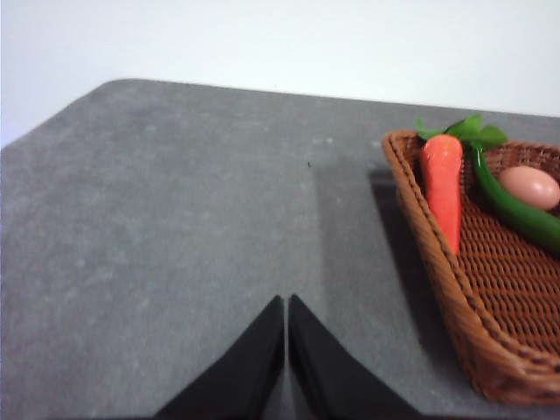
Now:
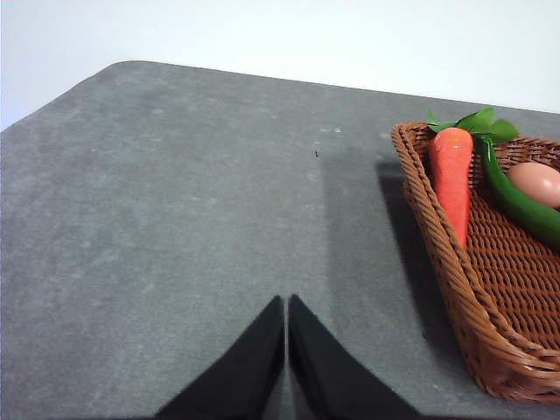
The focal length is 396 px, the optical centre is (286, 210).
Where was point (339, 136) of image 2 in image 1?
[331, 146]
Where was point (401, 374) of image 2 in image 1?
[398, 382]
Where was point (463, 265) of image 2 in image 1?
[454, 271]
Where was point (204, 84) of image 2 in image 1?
[196, 99]
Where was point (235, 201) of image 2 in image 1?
[229, 214]
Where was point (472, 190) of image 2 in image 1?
[463, 195]
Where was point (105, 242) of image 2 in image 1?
[99, 260]
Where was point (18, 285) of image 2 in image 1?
[13, 306]
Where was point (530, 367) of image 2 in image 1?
[524, 370]
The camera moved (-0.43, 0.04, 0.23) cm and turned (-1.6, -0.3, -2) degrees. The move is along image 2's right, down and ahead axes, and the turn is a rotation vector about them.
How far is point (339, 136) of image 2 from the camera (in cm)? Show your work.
Match in image 1: (331, 146)
Lens distortion: small
Without the rotation = (331, 146) rotated by (1.6, 0.3, 2) degrees = (336, 136)
Parallax in x = 336 − 339 = -3 px, too small to triangulate
Estimated depth ≈ 53.1 cm
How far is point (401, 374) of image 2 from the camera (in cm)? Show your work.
Match in image 1: (398, 382)
Lens distortion: small
Without the rotation = (398, 382) rotated by (1.6, 0.3, 2) degrees = (393, 373)
Parallax in x = 393 − 401 = -8 px, too small to triangulate
Estimated depth ≈ 24.4 cm
